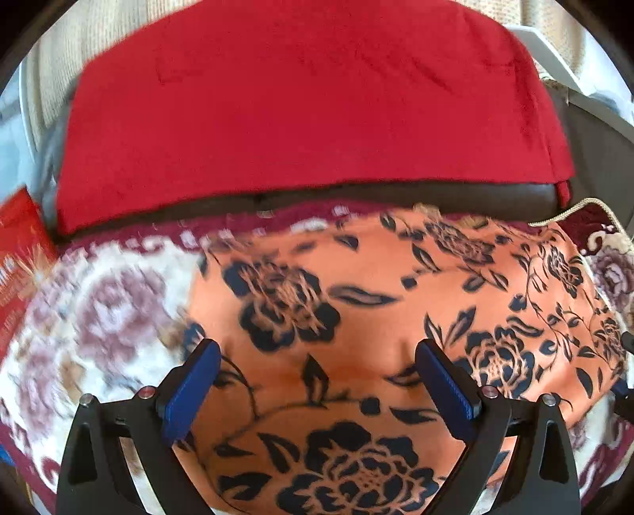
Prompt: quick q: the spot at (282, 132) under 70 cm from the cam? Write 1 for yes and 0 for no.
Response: 1

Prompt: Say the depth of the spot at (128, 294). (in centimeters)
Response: 21.6 cm

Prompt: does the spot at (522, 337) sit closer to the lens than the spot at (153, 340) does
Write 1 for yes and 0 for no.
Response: 1

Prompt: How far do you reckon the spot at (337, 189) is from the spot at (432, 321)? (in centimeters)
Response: 24.4 cm

